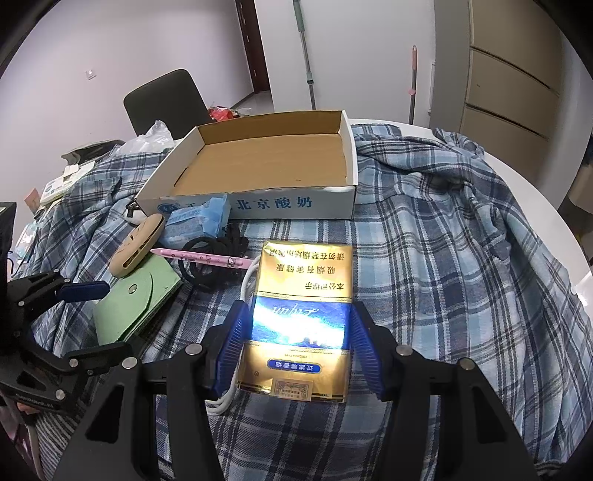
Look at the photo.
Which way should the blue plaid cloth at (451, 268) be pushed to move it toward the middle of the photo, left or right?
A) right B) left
B
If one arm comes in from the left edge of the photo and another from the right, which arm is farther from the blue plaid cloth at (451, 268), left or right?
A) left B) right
A
